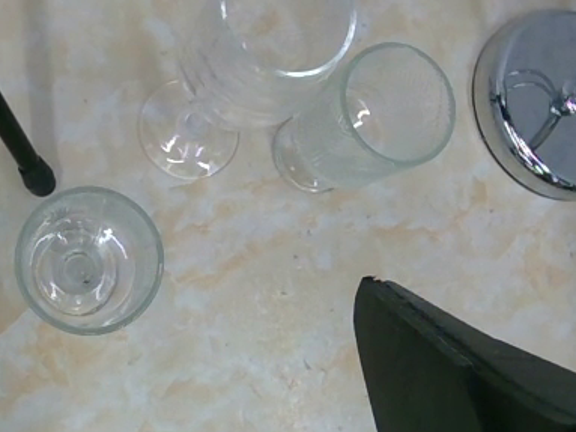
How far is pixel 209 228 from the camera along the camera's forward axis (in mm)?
424

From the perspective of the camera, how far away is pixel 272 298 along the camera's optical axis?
43.3cm

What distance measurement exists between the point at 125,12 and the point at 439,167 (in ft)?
0.817

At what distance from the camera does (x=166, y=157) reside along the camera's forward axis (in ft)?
1.377

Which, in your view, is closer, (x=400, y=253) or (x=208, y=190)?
(x=208, y=190)

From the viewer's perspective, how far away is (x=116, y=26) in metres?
0.421

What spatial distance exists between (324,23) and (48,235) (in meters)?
0.209

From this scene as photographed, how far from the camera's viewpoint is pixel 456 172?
1.640ft

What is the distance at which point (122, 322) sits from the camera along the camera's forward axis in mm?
379

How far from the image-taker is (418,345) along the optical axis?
11.6 centimetres

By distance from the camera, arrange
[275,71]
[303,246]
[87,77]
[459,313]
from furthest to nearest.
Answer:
[459,313] > [303,246] > [87,77] > [275,71]

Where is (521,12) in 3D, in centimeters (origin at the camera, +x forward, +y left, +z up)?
(54.5, -17.9, 15.9)

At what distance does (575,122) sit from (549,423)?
0.481m

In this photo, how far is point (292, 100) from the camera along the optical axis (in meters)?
0.282

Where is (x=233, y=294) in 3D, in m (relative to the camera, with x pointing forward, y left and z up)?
(0.423, 0.036, -0.051)

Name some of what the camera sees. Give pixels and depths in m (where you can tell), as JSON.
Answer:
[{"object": "clear glass", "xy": [87, 261]}, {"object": "tumbler", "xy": [364, 116], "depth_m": 0.351}, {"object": "standing wine glass", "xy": [265, 18]}]

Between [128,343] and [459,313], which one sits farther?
[459,313]

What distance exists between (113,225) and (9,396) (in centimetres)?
12.0
